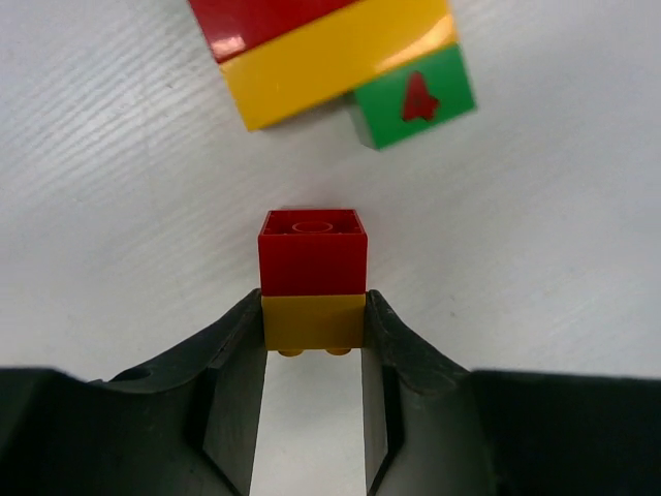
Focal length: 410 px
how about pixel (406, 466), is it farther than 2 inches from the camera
Yes

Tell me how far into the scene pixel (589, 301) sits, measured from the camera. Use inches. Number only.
6.8

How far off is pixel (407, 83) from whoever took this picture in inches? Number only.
4.4

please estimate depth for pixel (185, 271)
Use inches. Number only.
6.1

